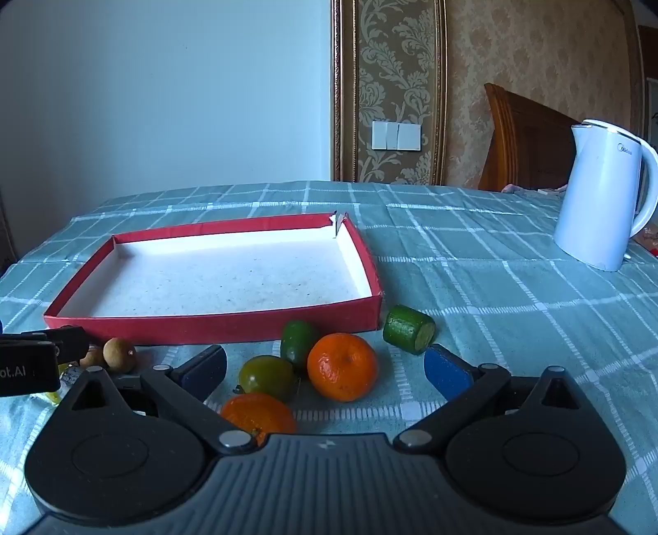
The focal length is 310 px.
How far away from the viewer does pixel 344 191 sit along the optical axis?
60.5 cm

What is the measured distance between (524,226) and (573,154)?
115.5 cm

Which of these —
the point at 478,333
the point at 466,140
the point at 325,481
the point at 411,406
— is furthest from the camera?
the point at 466,140

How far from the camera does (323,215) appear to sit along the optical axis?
0.383 metres

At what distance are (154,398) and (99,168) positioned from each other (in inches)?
38.98

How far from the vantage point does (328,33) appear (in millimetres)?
677

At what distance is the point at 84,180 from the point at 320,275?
2.972ft

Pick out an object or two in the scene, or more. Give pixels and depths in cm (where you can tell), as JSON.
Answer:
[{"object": "mandarin", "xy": [342, 367], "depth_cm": 17.3}, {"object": "green-brown tomato", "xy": [266, 377], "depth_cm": 17.0}, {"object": "white kettle", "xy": [601, 198]}]

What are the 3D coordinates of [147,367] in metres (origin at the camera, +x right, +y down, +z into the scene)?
(-0.138, 0.072, 0.201)

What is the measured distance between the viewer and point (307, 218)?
38.1 centimetres

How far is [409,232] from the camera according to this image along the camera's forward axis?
0.423m

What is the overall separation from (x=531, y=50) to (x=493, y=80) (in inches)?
13.81

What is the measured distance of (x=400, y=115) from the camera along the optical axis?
0.834 meters

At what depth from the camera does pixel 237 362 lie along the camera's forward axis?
0.214m

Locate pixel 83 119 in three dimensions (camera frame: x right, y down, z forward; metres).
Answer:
(-0.745, -0.475, 0.628)

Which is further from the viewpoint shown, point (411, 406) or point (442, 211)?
point (442, 211)

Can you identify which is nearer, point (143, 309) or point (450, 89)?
point (143, 309)

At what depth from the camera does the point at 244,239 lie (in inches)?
14.70
